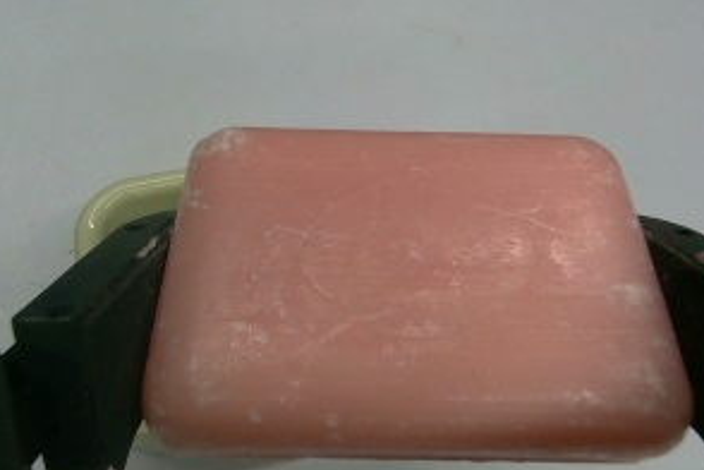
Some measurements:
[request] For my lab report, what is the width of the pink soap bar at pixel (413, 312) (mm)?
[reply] 48 mm
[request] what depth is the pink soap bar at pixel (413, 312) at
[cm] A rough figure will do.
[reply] 7 cm
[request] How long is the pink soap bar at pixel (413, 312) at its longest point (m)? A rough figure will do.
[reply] 0.07 m
